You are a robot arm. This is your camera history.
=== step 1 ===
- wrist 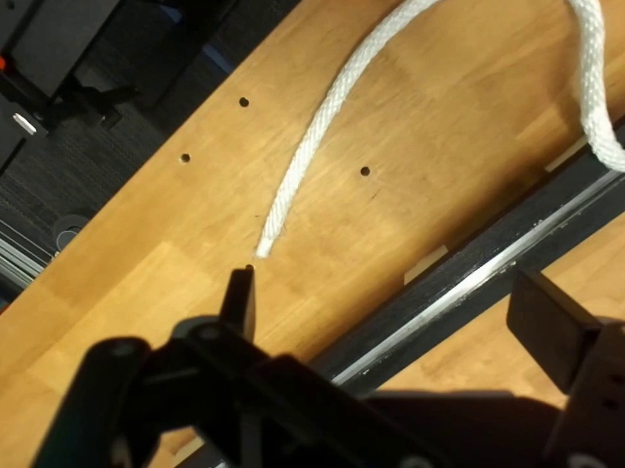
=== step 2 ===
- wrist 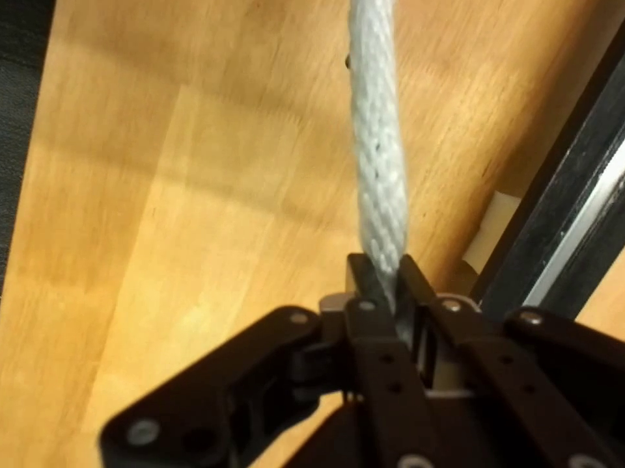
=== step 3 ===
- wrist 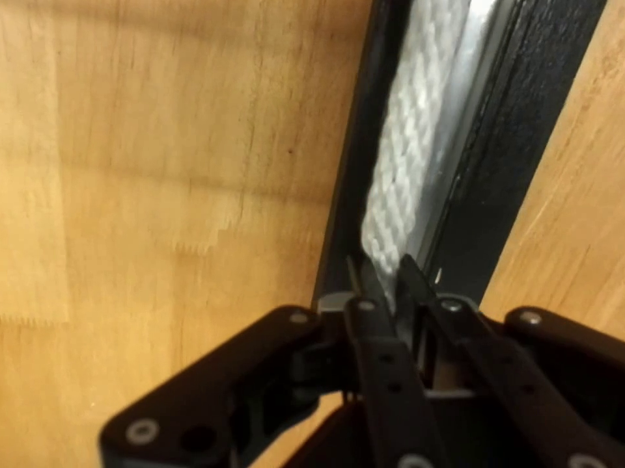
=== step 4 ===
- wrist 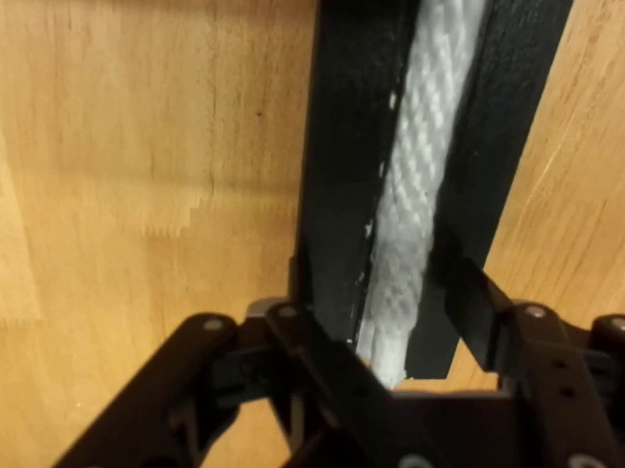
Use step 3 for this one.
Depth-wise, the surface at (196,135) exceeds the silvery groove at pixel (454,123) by 58 mm.
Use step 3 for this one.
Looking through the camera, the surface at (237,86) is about 207 mm away.
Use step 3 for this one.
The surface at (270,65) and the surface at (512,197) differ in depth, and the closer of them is the surface at (512,197).
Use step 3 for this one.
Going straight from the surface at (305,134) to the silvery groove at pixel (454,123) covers 79 mm.
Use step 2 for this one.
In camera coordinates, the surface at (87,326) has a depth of 311 mm.
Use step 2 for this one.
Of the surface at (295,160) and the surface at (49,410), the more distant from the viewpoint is the surface at (49,410).
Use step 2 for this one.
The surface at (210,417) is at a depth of 87 mm.
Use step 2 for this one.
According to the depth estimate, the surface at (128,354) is 325 mm from the camera.
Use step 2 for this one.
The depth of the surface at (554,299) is 287 mm.
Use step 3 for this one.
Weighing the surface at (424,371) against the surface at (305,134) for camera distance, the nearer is the surface at (424,371).
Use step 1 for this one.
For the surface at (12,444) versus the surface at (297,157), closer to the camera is the surface at (297,157).
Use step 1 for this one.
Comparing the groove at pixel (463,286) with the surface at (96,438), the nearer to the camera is the surface at (96,438).
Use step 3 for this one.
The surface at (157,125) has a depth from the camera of 214 mm.
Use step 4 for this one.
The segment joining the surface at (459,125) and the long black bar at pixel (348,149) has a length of 33 mm.
